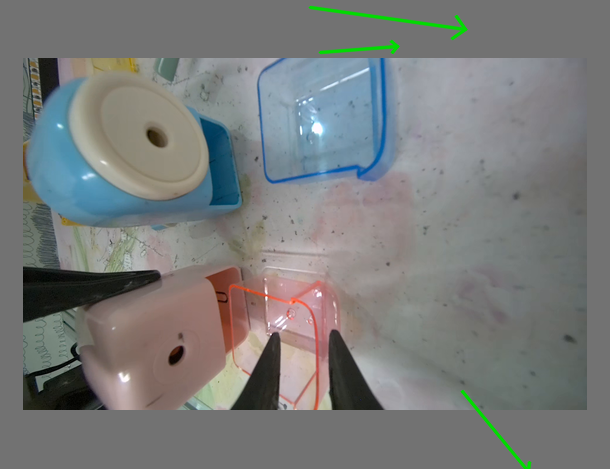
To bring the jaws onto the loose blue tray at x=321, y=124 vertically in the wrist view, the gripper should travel 88 mm up.
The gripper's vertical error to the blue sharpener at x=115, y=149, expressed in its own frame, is 80 mm up.
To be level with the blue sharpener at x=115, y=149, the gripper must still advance 14 mm.
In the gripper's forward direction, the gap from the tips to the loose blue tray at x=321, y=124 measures 60 mm.
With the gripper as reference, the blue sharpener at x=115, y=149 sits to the left.
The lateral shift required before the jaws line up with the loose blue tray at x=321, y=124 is 10 mm to the right.
